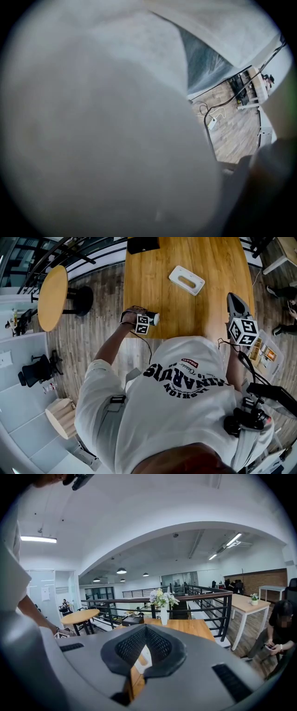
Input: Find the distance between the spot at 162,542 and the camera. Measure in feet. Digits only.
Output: 10.9
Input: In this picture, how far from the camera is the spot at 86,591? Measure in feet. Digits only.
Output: 17.4
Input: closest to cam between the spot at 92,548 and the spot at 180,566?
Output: spot at 92,548
